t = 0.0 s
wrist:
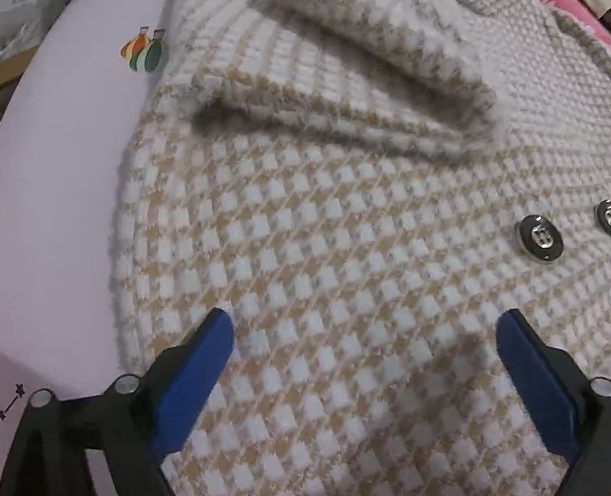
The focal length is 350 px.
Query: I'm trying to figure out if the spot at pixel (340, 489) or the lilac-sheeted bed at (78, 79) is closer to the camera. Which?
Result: Should be the spot at pixel (340, 489).
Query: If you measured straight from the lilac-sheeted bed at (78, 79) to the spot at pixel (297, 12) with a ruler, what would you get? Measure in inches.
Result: My estimate is 6 inches.
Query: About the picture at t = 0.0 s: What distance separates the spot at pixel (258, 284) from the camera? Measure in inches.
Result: The spot at pixel (258, 284) sits about 5 inches away.
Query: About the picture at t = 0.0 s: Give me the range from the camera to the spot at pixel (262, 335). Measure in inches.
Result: Close to 5 inches.
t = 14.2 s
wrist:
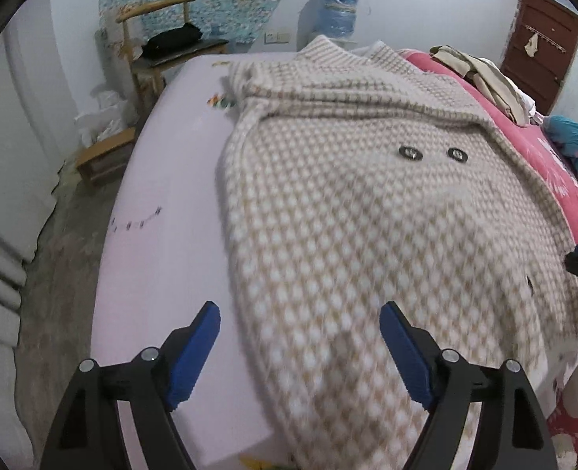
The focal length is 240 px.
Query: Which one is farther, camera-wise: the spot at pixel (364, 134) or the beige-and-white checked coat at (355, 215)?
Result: It's the spot at pixel (364, 134).
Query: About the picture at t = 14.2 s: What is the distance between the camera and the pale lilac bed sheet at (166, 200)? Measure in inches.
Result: It's roughly 8 inches from the lens.
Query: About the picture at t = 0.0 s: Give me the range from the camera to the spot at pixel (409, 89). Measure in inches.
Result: Depth: 6 inches.
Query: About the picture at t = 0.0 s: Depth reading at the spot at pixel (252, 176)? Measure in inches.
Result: It's roughly 6 inches from the lens.
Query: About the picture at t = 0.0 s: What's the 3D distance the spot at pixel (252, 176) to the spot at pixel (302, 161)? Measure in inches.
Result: Best guess: 1 inch.
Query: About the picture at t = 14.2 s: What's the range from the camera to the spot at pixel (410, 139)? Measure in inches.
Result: I'd say 9 inches.
